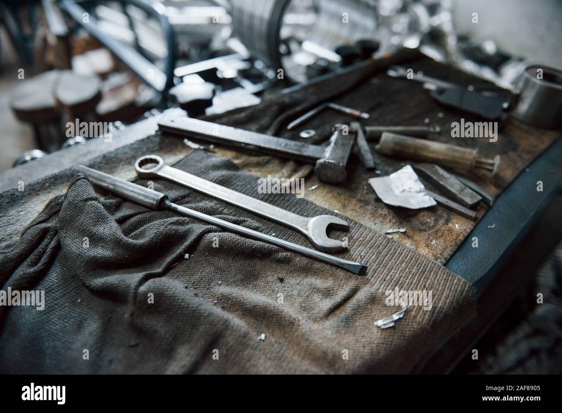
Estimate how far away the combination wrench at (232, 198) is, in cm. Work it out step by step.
Edges: (134, 167), (348, 240)
Real size parallel to the image plane ≈ 22.8 cm
Size in the image = √((348 - 134)² + (240 - 167)²) = 226 px
Focal length ≈ 440 px
Distance from the camera = focal length × real size / size in the image = 440 × 22.8 / 226 = 44.4 cm
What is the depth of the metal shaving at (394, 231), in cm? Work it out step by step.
Edges: (385, 232), (406, 230)
Real size parallel to the image plane ≈ 2.2 cm
Size in the image = √((406 - 385)² + (232 - 230)²) = 21 px
Distance from the camera = focal length × real size / size in the image = 440 × 2.2 / 21 = 46.1 cm
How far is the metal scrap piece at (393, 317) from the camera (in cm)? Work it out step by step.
Edges: (375, 325), (406, 307)
Real size parallel to the image plane ≈ 3.0 cm
Size in the image = √((406 - 375)² + (325 - 307)²) = 36 px
Distance from the camera = focal length × real size / size in the image = 440 × 3.0 / 36 = 36.7 cm
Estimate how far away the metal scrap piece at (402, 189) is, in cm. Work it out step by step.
Edges: (368, 180), (436, 204)
Real size parallel to the image plane ≈ 8.0 cm
Size in the image = √((436 - 368)² + (204 - 180)²) = 72 px
Distance from the camera = focal length × real size / size in the image = 440 × 8.0 / 72 = 48.9 cm
